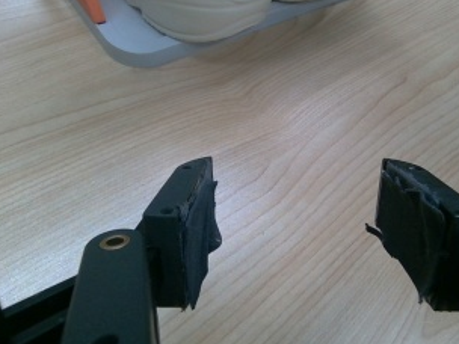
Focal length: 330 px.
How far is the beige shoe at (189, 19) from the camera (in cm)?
20.4
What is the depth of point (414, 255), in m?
0.08
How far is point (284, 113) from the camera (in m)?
0.22
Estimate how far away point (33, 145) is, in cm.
16.4
